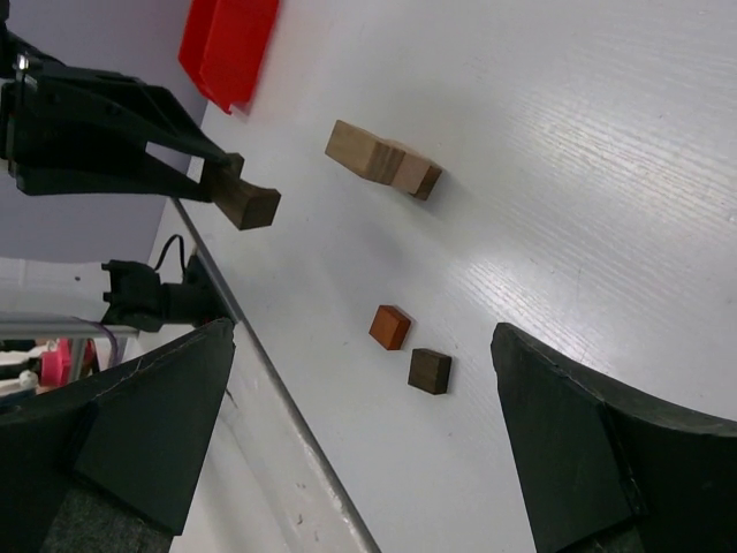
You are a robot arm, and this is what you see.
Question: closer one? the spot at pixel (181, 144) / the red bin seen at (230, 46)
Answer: I'd say the spot at pixel (181, 144).

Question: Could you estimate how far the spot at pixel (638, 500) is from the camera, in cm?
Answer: Roughly 6.5 cm.

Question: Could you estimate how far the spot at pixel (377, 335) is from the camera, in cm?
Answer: Its depth is about 39.8 cm.

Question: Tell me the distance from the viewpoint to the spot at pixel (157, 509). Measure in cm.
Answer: Around 9.9 cm.

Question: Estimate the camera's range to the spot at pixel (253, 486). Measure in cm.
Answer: Roughly 56.6 cm from the viewpoint.

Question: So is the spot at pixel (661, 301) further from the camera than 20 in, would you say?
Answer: no

